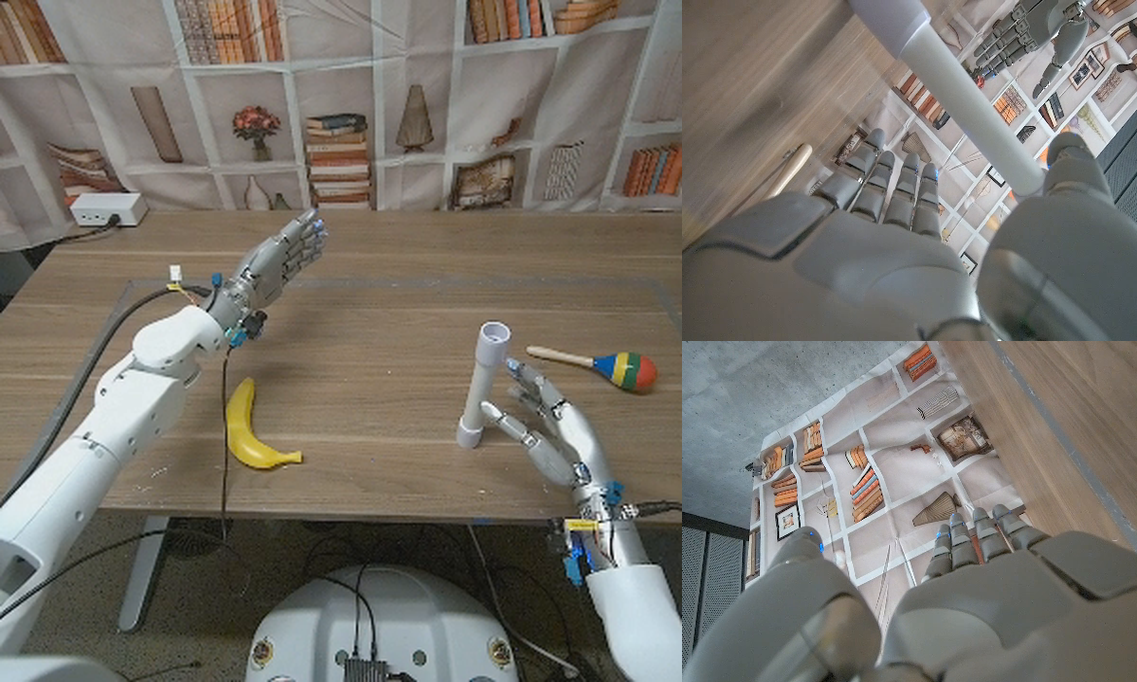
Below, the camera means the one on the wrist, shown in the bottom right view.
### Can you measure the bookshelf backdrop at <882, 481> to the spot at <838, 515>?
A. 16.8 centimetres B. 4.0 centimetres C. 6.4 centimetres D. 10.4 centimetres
A. 16.8 centimetres

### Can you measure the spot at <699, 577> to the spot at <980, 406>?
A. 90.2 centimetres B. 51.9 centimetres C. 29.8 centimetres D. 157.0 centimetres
D. 157.0 centimetres

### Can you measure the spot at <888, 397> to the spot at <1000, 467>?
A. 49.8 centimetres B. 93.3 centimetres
A. 49.8 centimetres

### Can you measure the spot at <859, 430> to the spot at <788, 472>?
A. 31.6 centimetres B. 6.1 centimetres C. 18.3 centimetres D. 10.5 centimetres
A. 31.6 centimetres

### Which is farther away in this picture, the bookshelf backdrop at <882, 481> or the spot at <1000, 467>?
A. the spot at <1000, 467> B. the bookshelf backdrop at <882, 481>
B. the bookshelf backdrop at <882, 481>

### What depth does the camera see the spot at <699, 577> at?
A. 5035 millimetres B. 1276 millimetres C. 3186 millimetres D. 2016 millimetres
B. 1276 millimetres

